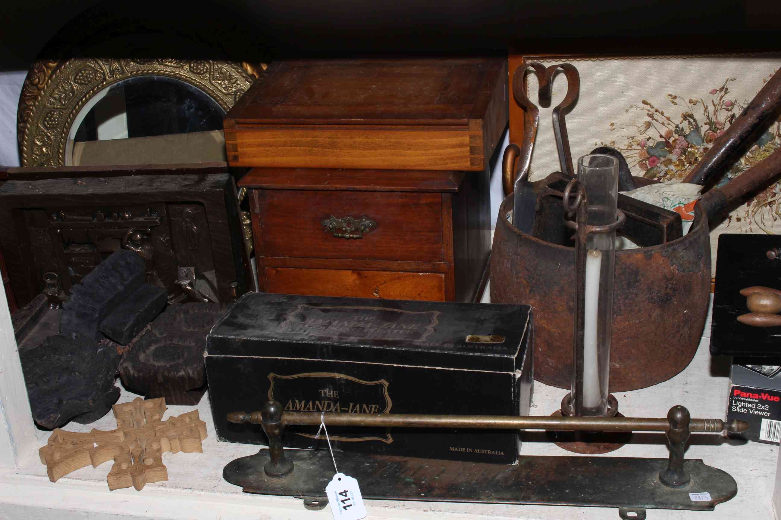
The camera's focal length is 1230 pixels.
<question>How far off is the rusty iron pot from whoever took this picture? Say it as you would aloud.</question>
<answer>One hundred twenty-seven centimetres</answer>
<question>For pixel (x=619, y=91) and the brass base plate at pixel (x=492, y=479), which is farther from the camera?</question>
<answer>Pixel (x=619, y=91)</answer>
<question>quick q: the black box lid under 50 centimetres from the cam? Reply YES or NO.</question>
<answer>NO</answer>
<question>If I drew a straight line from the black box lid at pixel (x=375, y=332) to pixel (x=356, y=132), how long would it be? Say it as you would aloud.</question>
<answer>Twenty-five centimetres</answer>
